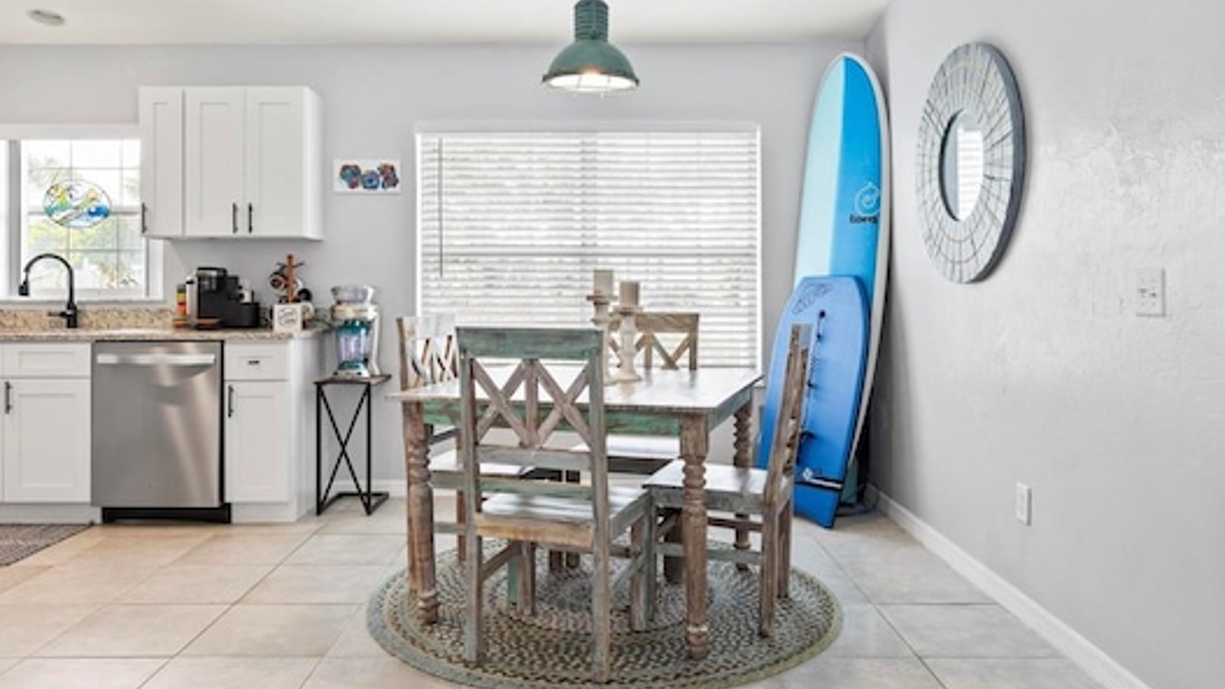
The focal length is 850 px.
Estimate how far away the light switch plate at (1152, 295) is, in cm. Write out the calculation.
Edge pixels: (1150, 267), (1150, 318)
True size ≈ 13.6 cm
Apparent size = 318 − 267 = 51 px
Distance from the camera = focal length × true size / apparent size = 850 × 13.6 / 51 = 226.7 cm
